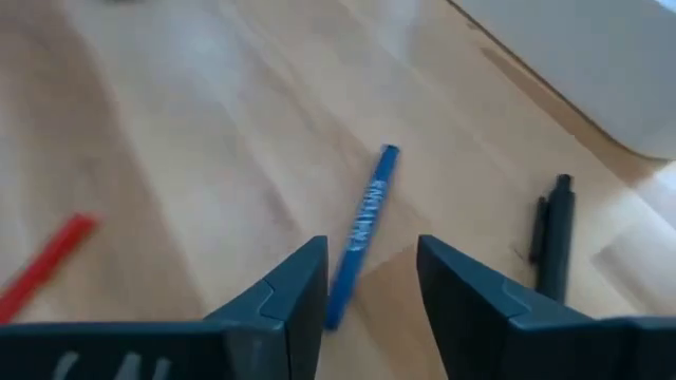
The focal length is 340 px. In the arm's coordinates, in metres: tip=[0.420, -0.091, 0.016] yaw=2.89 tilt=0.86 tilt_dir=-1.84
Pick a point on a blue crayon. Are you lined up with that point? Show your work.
Blue crayon: at (364, 225)
Spot straight below the gripper: (371, 270)
Gap right in the picture ≈ -0.002 m
Gap up in the picture ≈ 0.015 m
Picture right, in the arm's axes = (cos(yaw), sin(yaw)) = (cos(2.89), sin(2.89)) = (-0.969, 0.249)
Picture up, in the arm's axes = (-sin(yaw), cos(yaw)) = (-0.249, -0.969)
Move = gap right × picture right + gap up × picture up = -0.002 × (-0.969, 0.249) + 0.015 × (-0.249, -0.969) = (-0.002, -0.015) m
New position = tip + move = (0.420, -0.091) + (-0.002, -0.015) = (0.418, -0.106) m
Length of the move = √((-0.002)² + (-0.015)²) = 0.015 m
Lined up (within 0.02 m)? 0.015 < 0.02, so yes
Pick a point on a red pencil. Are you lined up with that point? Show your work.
Red pencil: at (76, 230)
Spot straight below the gripper: (371, 270)
Gap right in the picture ≈ -0.111 m
Gap up in the picture ≈ 0.012 m
Picture right, in the arm's axes = (cos(yaw), sin(yaw)) = (cos(2.89), sin(2.89)) = (-0.969, 0.249)
Picture up, in the arm's axes = (-sin(yaw), cos(yaw)) = (-0.249, -0.969)
Move = gap right × picture right + gap up × picture up = -0.111 × (-0.969, 0.249) + 0.012 × (-0.249, -0.969) = (0.105, -0.039) m
New position = tip + move = (0.420, -0.091) + (0.105, -0.039) = (0.525, -0.130) m
Length of the move = √(0.105² + (-0.039)²) = 0.112 m
Lined up (within 0.02 m)? 0.112 ≥ 0.02, so no
